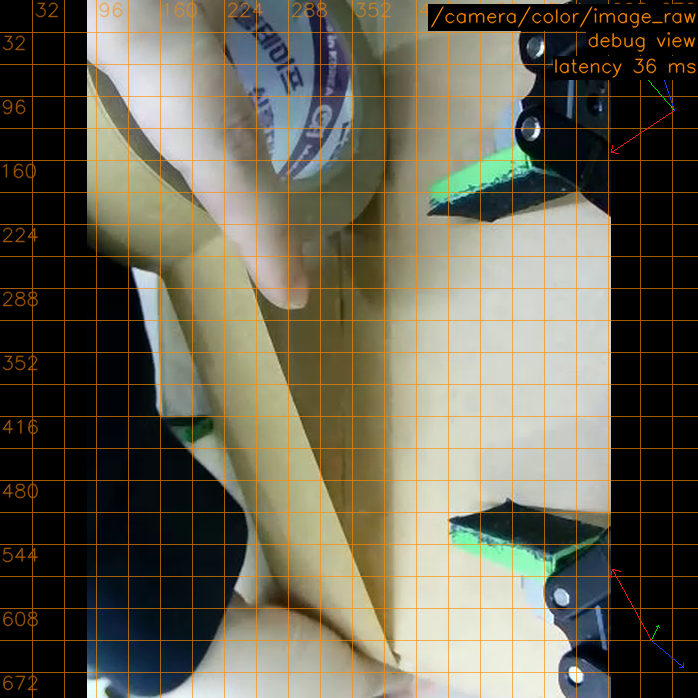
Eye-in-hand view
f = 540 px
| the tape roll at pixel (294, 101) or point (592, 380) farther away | tape roll at pixel (294, 101) |
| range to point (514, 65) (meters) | 0.135 |
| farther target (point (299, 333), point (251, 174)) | point (299, 333) |
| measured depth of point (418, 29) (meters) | 0.162 |
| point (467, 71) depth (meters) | 0.146 |
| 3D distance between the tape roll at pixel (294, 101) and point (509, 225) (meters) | 0.073 |
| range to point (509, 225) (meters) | 0.141 |
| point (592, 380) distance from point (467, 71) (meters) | 0.095 |
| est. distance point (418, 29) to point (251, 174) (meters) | 0.095 |
